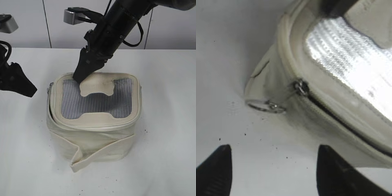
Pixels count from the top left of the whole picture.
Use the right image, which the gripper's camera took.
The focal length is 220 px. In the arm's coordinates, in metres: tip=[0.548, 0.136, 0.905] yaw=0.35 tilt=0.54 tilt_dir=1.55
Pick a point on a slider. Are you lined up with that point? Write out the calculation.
Slider: at (300, 87)
Going straight down, the gripper lands at: (246, 146)
Error right in the picture ≈ 0.016 m
Error up in the picture ≈ 0.044 m
Picture right, in the arm's axes = (cos(yaw), sin(yaw)) = (cos(0.35), sin(0.35)) = (0.939, 0.343)
Picture up, in the arm's axes = (-sin(yaw), cos(yaw)) = (-0.343, 0.939)
Move = error right * picture right + error up * picture up = 0.016 * (0.939, 0.343) + 0.044 * (-0.343, 0.939) = (0.000, 0.047) m
Goal = tip + move = (0.548, 0.136) + (0.000, 0.047) = (0.548, 0.183) m
Length of the move = sqrt(0.000^2 + 0.047^2) = 0.047 m
Lined up (within 0.02 m)? 0.047 >= 0.02, so no
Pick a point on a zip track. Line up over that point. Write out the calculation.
Zip track: at (350, 129)
Going straight down, the gripper lands at: (246, 146)
Error right in the picture ≈ 0.047 m
Error up in the picture ≈ 0.020 m
Picture right, in the arm's axes = (cos(yaw), sin(yaw)) = (cos(0.35), sin(0.35)) = (0.939, 0.343)
Picture up, in the arm's axes = (-sin(yaw), cos(yaw)) = (-0.343, 0.939)
Move = error right * picture right + error up * picture up = 0.047 * (0.939, 0.343) + 0.020 * (-0.343, 0.939) = (0.037, 0.035) m
Goal = tip + move = (0.548, 0.136) + (0.037, 0.035) = (0.585, 0.171) m
Length of the move = sqrt(0.037^2 + 0.035^2) = 0.051 m
Lined up to begin with (within 0.02 m)? 0.051 >= 0.02, so no
